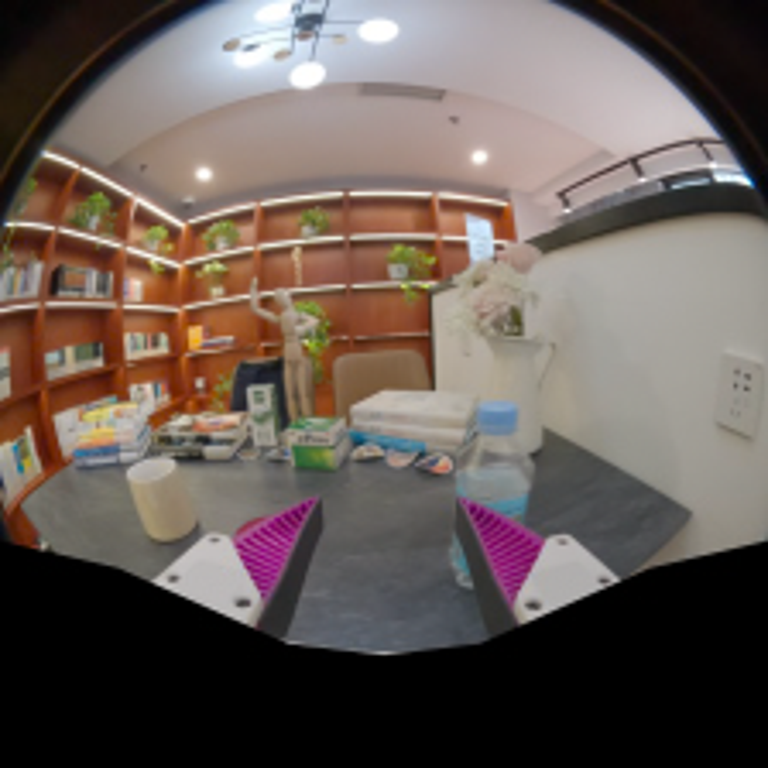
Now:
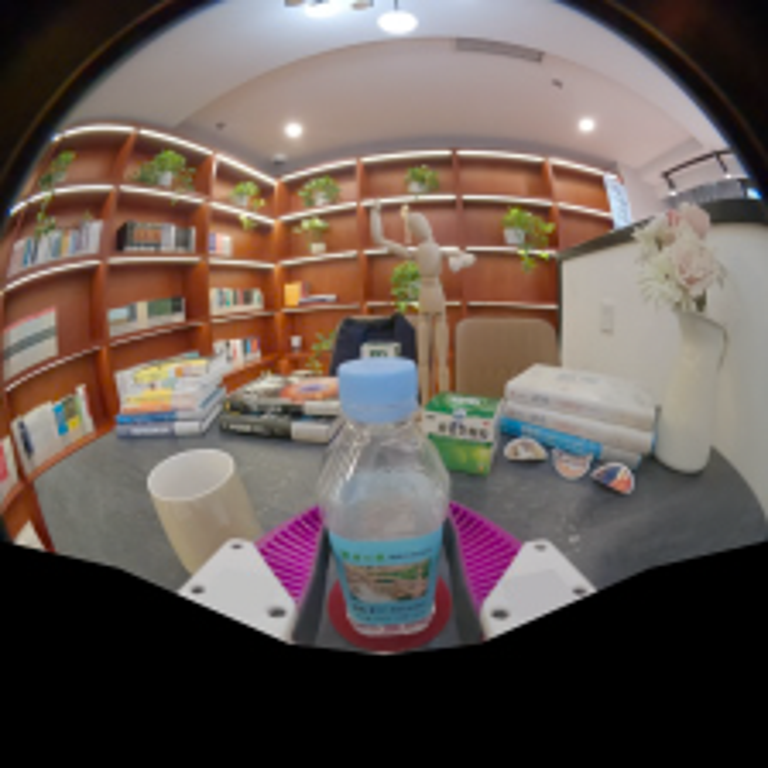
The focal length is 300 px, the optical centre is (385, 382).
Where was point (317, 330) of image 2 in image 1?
[218, 372]
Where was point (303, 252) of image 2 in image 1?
[204, 296]
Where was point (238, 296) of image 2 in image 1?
[147, 341]
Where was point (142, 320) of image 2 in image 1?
[70, 365]
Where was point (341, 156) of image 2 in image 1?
[242, 199]
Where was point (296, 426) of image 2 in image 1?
[207, 450]
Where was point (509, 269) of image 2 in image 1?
[393, 302]
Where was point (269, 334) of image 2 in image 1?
[175, 377]
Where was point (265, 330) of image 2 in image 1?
[172, 374]
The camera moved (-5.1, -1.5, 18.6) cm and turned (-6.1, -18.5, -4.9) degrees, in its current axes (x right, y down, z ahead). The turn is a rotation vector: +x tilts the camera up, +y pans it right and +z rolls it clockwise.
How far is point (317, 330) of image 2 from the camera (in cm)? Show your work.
Match in image 1: (218, 372)
Lens distortion: too large to triangulate
Estimated depth ≈ 261.9 cm
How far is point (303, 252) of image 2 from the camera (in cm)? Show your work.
Match in image 1: (204, 296)
Lens distortion: too large to triangulate
Estimated depth ≈ 247.4 cm
